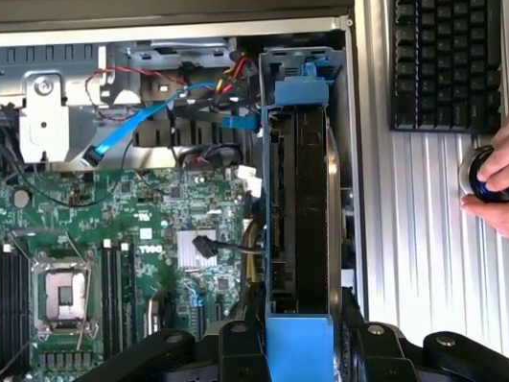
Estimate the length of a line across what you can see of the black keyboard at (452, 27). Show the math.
Actual size ≈ 11.8 cm
Opposite edges: (394, 26), (499, 28)
Size in pixels = sqrt((499 - 394)^2 + (28 - 26)^2) = 105 px
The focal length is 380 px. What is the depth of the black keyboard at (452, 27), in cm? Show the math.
Distance = focal length * actual size / size in pixels = 380 * 11.8 / 105 = 42.7 cm
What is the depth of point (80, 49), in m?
0.363
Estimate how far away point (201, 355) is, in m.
0.095
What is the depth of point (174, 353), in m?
0.089
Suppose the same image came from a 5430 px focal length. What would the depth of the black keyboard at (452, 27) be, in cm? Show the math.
Distance = focal length * actual size / size in pixels = 5430 * 11.8 / 105 = 610.2 cm
